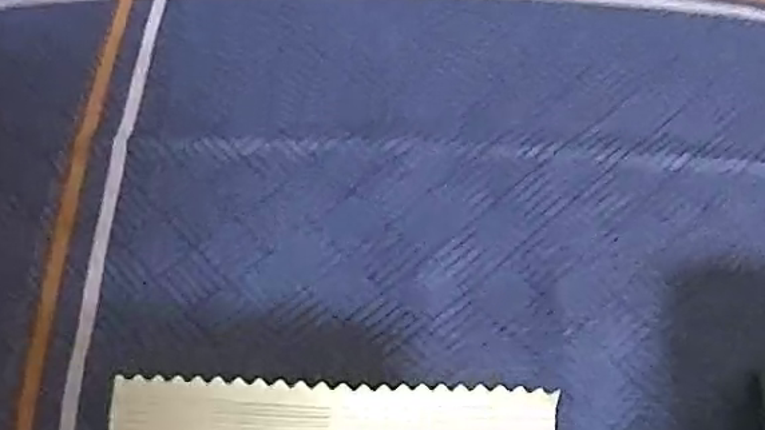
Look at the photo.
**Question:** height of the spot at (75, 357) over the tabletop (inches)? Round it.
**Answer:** Its height is 0 in.

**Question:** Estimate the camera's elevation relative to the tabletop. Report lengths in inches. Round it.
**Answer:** The camera is at 6 in.

